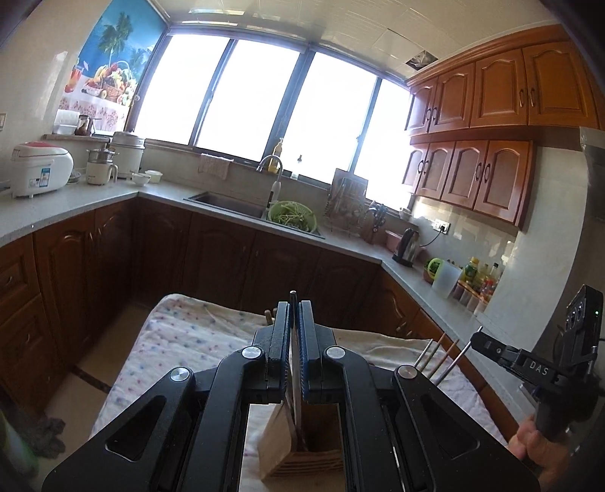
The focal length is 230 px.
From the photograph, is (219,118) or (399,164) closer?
(219,118)

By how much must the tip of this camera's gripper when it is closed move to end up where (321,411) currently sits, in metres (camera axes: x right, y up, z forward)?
(0.033, -0.140, 0.073)

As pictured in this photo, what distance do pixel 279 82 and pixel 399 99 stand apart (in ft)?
3.525

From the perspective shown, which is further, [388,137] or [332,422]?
[388,137]

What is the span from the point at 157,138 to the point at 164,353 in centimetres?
194.3

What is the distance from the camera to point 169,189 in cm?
127.4

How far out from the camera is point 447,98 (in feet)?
3.310

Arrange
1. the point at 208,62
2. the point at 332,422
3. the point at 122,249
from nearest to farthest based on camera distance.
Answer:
the point at 332,422, the point at 122,249, the point at 208,62

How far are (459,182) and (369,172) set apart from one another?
34.65 inches

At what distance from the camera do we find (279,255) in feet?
3.977

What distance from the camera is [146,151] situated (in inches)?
58.17

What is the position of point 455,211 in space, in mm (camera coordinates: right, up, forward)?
(1176, 265, 1351)

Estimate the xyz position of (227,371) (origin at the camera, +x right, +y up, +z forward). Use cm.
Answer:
(-2.1, -4.1, 6.8)

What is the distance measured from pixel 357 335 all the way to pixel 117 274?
124.1cm

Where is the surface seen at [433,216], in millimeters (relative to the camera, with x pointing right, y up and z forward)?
(1134, 253, 1602)

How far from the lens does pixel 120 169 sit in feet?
3.653

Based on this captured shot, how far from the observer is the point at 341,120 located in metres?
1.685

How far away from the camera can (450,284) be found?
938 millimetres

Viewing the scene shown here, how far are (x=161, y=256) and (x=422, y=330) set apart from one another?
133.5 cm

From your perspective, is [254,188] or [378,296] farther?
[254,188]

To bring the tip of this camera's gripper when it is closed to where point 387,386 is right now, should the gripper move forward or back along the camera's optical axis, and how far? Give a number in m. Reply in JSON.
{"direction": "back", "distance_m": 0.067}

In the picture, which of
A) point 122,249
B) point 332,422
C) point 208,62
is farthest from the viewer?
point 208,62

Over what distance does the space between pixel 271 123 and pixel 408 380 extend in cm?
192.6

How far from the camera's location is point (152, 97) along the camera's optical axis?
4.819 feet

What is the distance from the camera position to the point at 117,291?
107.1 centimetres

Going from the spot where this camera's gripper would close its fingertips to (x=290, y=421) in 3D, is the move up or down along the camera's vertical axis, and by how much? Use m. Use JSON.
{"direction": "down", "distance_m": 0.112}

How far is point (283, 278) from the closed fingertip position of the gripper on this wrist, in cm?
113.6
